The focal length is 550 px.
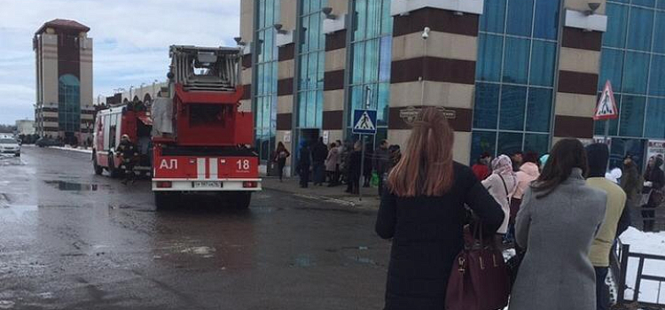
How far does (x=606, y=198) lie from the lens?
310 cm

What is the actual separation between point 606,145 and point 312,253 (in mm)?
5204

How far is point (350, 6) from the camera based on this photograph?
22.0 metres

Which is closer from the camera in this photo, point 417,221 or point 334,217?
point 417,221

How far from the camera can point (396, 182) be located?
3004 mm

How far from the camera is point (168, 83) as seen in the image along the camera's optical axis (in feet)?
45.3

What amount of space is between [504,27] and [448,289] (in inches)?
717

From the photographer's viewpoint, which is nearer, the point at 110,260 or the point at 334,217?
the point at 110,260

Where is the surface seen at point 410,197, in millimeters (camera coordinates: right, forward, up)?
(415, 2967, -230)

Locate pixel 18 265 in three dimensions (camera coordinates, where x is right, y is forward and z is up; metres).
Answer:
(-4.17, 7.35, -1.46)

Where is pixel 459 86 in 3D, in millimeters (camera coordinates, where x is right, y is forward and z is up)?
(4274, 18625, 2308)

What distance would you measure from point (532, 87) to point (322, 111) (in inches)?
334

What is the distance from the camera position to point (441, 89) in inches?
721

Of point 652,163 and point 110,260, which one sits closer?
point 110,260

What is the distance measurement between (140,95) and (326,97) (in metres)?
57.6

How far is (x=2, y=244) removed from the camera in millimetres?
8602

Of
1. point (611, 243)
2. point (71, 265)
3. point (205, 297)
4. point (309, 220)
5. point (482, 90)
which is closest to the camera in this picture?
point (611, 243)

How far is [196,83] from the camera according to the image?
1326 centimetres

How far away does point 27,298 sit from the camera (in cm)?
589

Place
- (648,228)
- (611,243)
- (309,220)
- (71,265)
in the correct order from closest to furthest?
1. (611,243)
2. (71,265)
3. (648,228)
4. (309,220)

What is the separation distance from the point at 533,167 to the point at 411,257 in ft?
23.9

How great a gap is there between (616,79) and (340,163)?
11704mm

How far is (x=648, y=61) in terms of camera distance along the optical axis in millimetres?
22594
